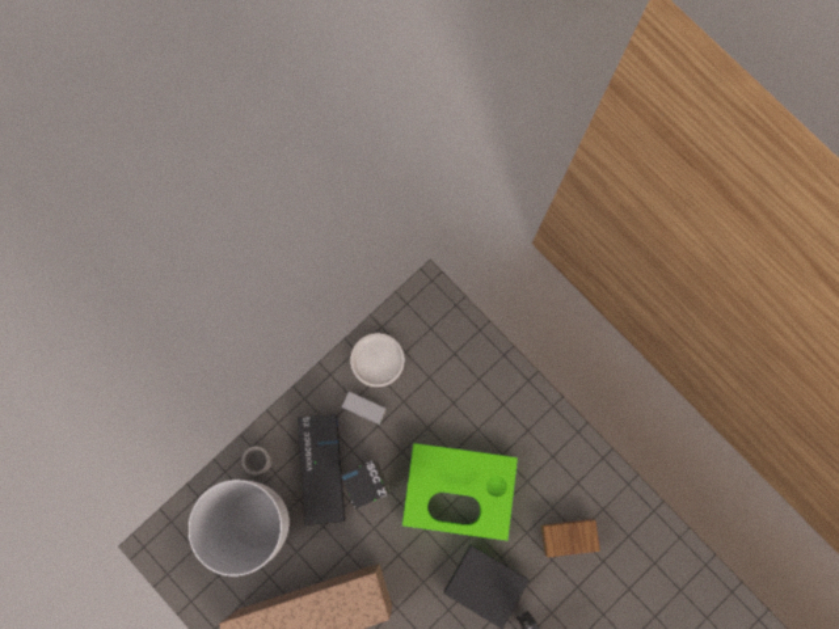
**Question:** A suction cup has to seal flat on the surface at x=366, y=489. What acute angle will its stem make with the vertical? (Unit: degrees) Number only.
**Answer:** 0

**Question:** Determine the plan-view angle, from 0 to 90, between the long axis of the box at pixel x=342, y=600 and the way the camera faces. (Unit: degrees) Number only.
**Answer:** 73

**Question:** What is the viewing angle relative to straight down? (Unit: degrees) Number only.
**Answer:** 10

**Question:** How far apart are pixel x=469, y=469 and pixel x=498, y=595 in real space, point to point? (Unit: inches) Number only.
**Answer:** 6

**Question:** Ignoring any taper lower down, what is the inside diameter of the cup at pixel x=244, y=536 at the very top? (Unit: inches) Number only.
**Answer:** 4

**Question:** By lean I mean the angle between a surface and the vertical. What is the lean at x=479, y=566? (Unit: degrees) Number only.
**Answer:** 90

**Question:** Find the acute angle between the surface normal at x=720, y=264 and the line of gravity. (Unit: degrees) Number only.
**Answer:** 90

